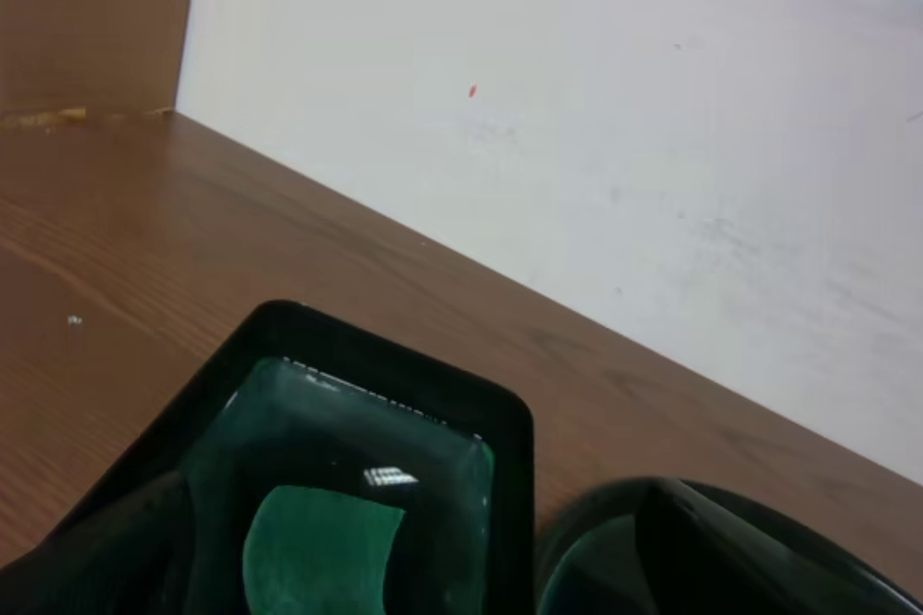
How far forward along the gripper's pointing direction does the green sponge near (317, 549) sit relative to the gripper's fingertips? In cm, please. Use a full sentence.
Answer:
The remaining forward travel before the fingers are even with the green sponge near (317, 549) is 10.3 centimeters.
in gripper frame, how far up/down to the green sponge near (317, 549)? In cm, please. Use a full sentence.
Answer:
The up/down offset of the green sponge near (317, 549) from the tool axis, in the end effector's frame, is 13.2 centimeters down.
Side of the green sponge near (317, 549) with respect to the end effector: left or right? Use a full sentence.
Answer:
For alignment with the green sponge near (317, 549), the direction of travel is left.
